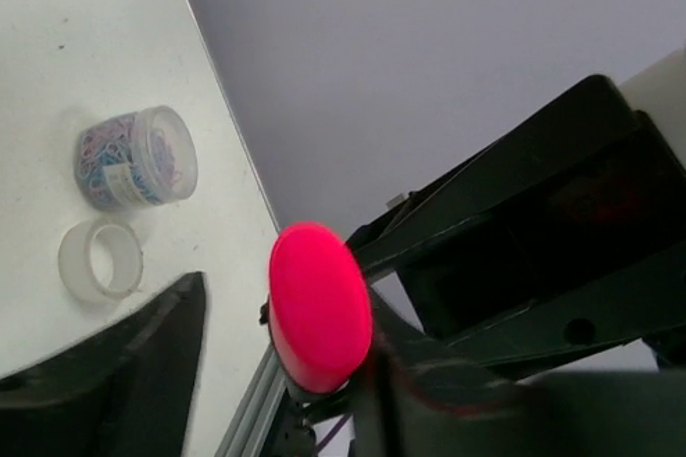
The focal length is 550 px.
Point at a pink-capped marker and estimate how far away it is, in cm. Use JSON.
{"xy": [318, 306], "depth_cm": 9.1}
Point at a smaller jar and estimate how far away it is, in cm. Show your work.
Pixel: (136, 157)
Opposite edges: (76, 173), (193, 148)
Size in the image = √((193 − 76)² + (173 − 148)²) = 120 px
Real size ≈ 7.3 cm
Distance = focal length × real size ÷ size in the image = 550 × 7.3 ÷ 120 = 33.5 cm
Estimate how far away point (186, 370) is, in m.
0.125
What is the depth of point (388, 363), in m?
0.085
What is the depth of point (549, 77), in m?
0.524
